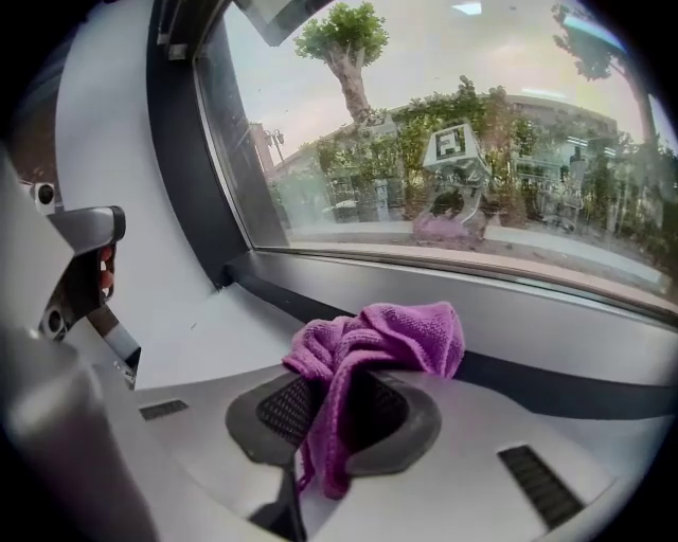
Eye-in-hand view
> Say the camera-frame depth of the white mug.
white mug not visible
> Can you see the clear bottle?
no
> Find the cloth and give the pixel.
[394, 335]
